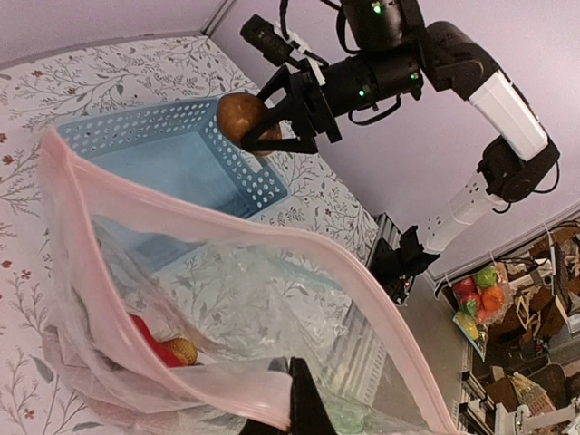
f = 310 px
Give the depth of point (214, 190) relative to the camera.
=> 487 millimeters
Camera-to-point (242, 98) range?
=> 311 millimeters
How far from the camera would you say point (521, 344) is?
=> 3386 millimeters
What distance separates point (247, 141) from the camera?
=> 317 millimeters
